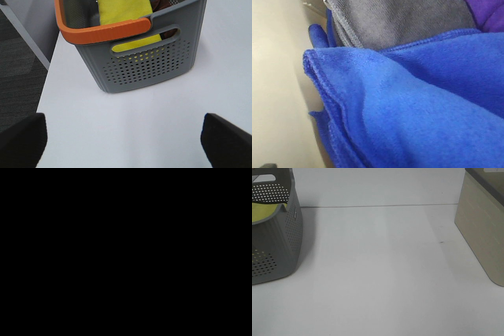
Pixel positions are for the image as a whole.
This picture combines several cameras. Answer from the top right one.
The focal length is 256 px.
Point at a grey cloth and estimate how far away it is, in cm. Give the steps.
Pixel: (402, 19)
Edge pixels: (334, 24), (475, 24)
Span in pixels = 475 − 334 = 141 px
Actual span ≈ 10.1 cm
Depth = focal length × actual span / span in pixels = 256 × 10.1 / 141 = 18.3 cm
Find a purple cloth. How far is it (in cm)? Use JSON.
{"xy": [499, 12], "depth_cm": 17.6}
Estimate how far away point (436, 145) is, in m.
0.098
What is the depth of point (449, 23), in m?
0.177
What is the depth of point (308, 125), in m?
0.190
